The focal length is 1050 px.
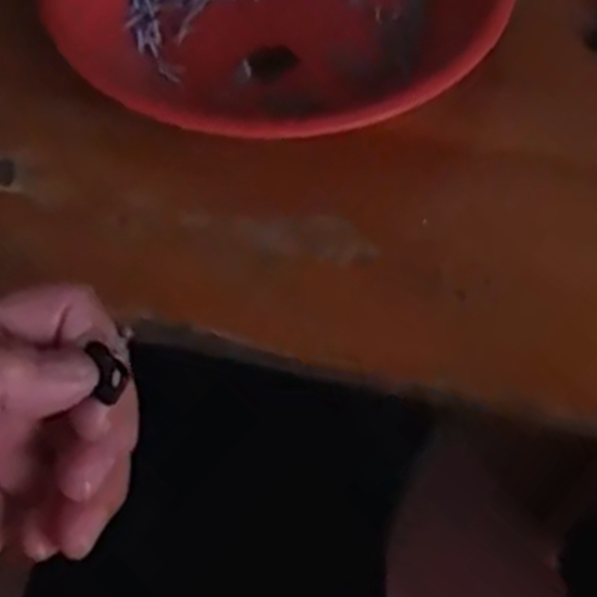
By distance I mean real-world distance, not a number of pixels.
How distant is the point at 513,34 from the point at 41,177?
204 millimetres

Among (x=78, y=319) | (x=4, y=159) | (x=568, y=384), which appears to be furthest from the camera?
(x=4, y=159)

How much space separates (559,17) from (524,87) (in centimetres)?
5.0

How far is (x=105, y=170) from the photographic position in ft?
1.34

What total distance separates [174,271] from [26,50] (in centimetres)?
12.8

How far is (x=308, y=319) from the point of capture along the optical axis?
0.38 m

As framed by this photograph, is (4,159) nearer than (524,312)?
No

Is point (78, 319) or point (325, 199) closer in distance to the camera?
point (78, 319)

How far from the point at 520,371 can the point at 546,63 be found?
140 millimetres

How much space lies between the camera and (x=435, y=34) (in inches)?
16.92

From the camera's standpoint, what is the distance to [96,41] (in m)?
0.44

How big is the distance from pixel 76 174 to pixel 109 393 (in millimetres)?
146

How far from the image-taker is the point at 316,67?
434mm

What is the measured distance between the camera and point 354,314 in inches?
14.80

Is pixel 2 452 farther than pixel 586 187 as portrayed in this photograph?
No

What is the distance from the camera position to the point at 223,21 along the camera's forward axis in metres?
0.46

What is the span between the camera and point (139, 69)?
44.1 cm

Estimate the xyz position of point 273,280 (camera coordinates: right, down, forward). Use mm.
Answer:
(-9, -6, 384)

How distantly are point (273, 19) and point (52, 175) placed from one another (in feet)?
0.40

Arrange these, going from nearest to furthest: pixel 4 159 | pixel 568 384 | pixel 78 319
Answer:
pixel 78 319 < pixel 568 384 < pixel 4 159

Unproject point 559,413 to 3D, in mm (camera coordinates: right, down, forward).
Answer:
(90, 40, 364)

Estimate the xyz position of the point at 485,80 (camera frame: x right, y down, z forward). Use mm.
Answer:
(76, -88, 419)

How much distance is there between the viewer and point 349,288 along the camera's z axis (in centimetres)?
38.0
